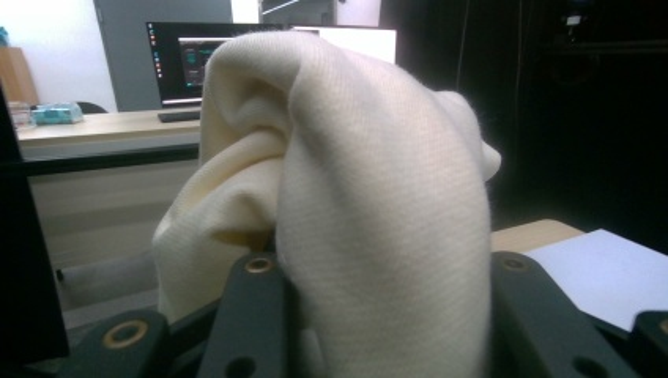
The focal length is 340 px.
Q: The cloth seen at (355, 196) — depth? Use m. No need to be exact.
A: 0.06 meters
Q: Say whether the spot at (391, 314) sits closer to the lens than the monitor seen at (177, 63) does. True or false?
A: true
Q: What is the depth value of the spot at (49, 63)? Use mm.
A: 2882 millimeters
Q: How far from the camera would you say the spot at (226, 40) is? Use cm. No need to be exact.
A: 151 centimeters
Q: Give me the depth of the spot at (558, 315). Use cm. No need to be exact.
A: 6 centimeters
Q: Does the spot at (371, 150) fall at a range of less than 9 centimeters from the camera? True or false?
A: true
